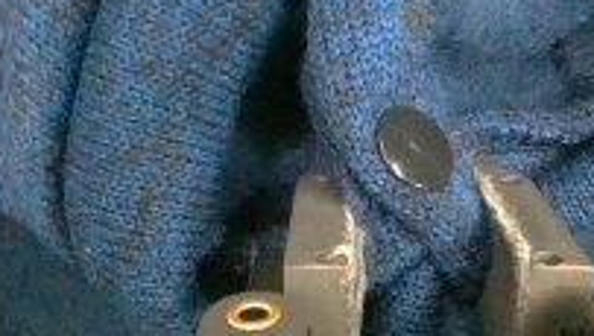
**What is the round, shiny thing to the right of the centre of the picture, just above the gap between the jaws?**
It is a dark button.

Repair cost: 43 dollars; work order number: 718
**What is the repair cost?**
The repair cost is 43 dollars.

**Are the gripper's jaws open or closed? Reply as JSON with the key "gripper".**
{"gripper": "open"}

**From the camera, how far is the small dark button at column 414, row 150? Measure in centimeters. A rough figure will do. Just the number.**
9

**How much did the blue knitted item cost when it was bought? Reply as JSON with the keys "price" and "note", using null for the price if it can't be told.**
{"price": null, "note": "The photo doesn't show what it cost."}

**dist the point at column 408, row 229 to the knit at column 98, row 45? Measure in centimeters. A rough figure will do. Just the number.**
5

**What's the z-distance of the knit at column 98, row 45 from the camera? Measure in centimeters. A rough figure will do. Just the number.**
9

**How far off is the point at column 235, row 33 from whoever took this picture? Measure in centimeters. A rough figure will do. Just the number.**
9

